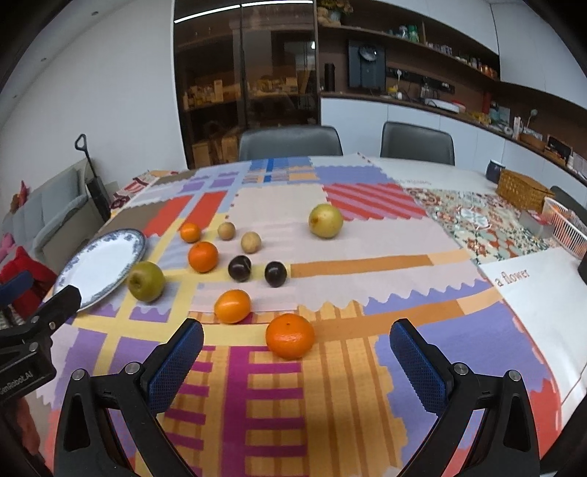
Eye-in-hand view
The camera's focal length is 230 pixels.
farther of point column 160, row 138 and point column 421, row 141:
Point column 160, row 138
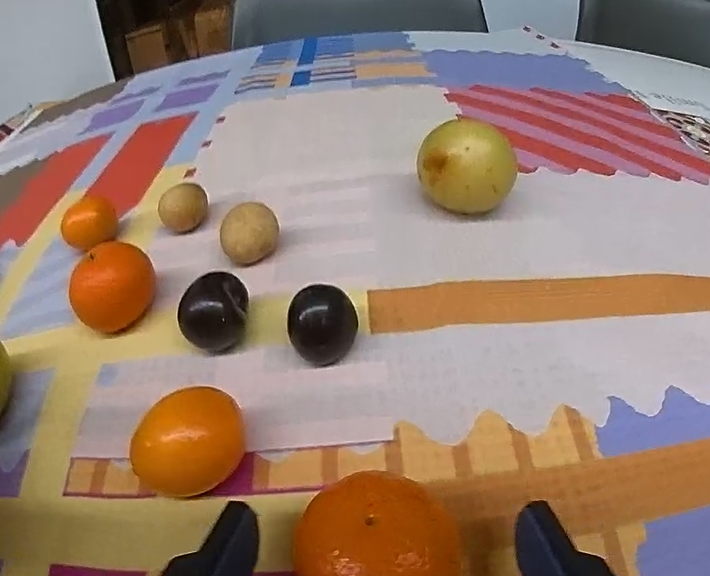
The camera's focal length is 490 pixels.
farther of point column 487, row 317 and point column 348, row 400:
Point column 487, row 317
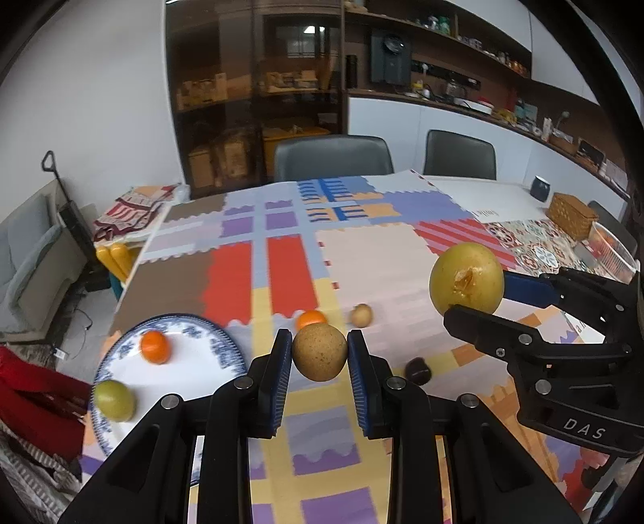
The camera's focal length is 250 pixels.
farther of point column 170, row 300 and point column 239, row 237:
Point column 239, row 237
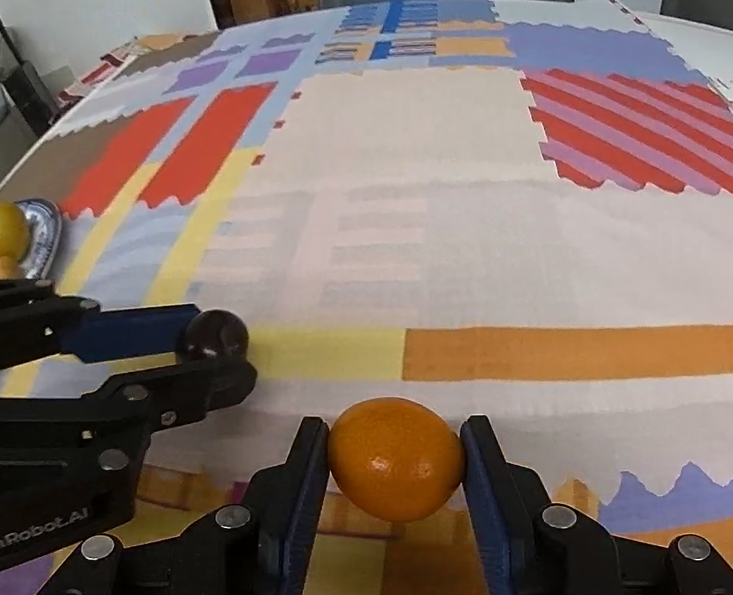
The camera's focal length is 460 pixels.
farther of point column 274, row 257 and point column 545, row 392:
Point column 274, row 257
